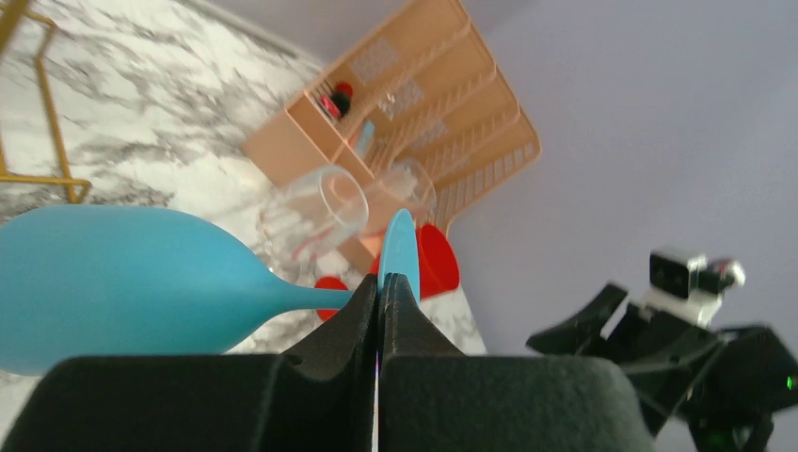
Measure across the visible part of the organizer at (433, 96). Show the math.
Physical size ≈ 34.8 cm
Edges: (338, 60), (462, 211)
Size in the image = √((462 - 338)² + (211 - 60)²) = 195 px
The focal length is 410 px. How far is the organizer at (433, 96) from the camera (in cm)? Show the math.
Depth = focal length · physical size / size in the image = 410 · 34.8 / 195 = 73.2 cm
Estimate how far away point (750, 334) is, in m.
0.327
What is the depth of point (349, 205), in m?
0.351
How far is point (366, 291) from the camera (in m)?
0.120
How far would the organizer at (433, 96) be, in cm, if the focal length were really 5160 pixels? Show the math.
Depth = focal length · physical size / size in the image = 5160 · 34.8 / 195 = 920.9 cm
